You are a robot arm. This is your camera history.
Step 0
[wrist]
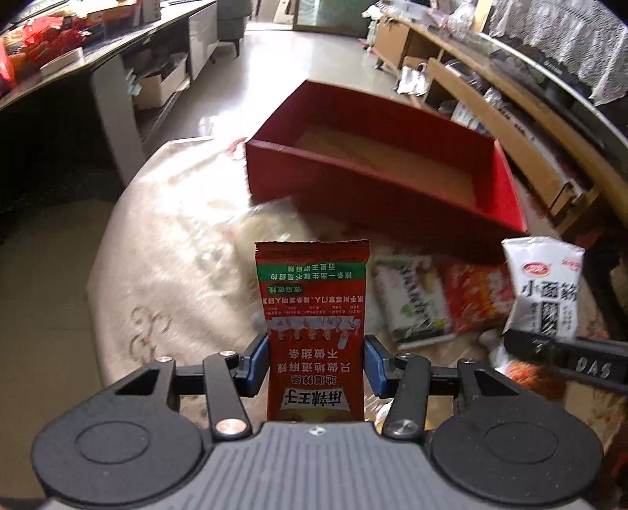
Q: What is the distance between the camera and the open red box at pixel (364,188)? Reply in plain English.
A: Relative to the camera, the open red box at pixel (364,188) sits at a depth of 10 inches.
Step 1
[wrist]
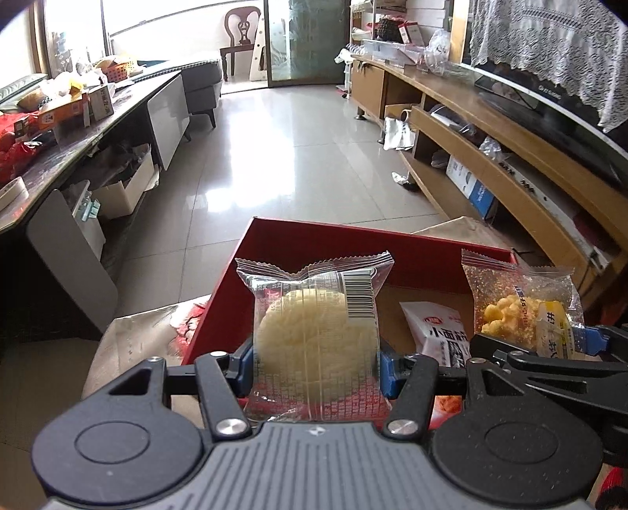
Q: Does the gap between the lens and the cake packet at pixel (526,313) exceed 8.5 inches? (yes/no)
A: no
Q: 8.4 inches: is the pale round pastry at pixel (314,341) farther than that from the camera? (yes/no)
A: no
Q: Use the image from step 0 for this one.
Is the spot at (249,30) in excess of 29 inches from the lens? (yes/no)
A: yes
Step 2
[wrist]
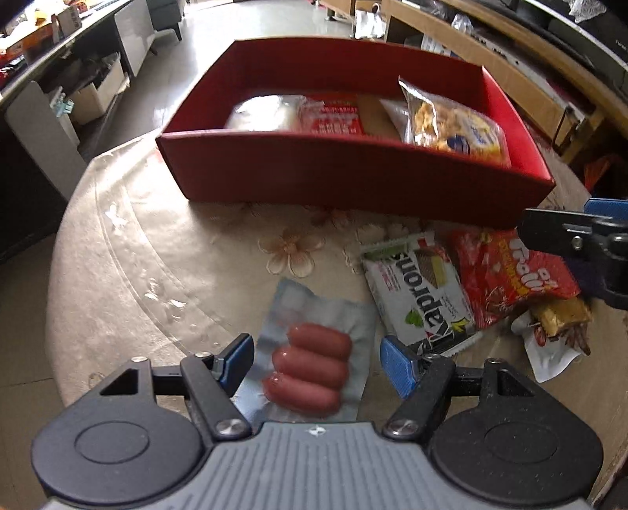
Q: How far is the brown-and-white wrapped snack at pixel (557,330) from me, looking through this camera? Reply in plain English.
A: The brown-and-white wrapped snack at pixel (557,330) sits 6 inches from the camera.
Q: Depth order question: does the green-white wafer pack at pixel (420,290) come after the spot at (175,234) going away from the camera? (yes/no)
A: no
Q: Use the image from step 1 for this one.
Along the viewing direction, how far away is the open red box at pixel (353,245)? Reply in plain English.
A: The distance from the camera to the open red box at pixel (353,245) comes out to 11 inches.
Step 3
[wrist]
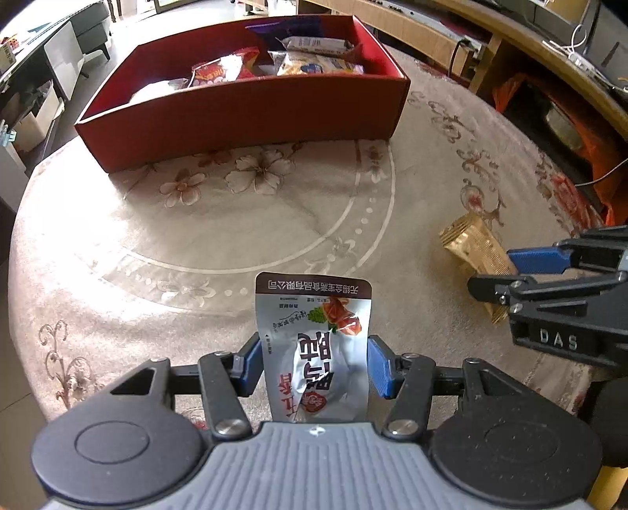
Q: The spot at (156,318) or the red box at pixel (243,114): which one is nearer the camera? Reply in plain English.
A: Looking at the spot at (156,318) and the red box at pixel (243,114), the camera sits closer to the spot at (156,318).
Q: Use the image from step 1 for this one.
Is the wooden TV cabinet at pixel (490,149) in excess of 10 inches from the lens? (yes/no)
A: yes
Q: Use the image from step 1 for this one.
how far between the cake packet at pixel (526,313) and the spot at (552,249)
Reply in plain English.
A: The spot at (552,249) lies at a distance from the cake packet at pixel (526,313) of about 14 inches.
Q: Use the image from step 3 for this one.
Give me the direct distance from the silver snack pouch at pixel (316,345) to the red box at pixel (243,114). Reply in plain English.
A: Between the silver snack pouch at pixel (316,345) and the red box at pixel (243,114), the distance is 7 inches.
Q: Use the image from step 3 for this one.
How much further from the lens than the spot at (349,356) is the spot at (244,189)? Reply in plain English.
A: The depth gap between the spot at (349,356) and the farther spot at (244,189) is 3 inches.
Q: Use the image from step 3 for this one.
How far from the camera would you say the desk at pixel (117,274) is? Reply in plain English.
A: The z-distance from the camera to the desk at pixel (117,274) is 7 inches.
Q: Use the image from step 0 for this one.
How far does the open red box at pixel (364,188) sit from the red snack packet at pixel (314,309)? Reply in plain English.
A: The 3D distance between the red snack packet at pixel (314,309) and the open red box at pixel (364,188) comes to 6 inches.
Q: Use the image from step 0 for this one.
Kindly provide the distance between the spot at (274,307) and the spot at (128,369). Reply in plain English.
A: The spot at (128,369) lies at a distance from the spot at (274,307) of about 6 inches.
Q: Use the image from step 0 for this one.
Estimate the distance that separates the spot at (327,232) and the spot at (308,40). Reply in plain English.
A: The spot at (308,40) lies at a distance from the spot at (327,232) of about 85 inches.
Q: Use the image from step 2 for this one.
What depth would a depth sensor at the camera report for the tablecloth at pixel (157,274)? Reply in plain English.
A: The range from the camera to the tablecloth at pixel (157,274) is 7 inches.
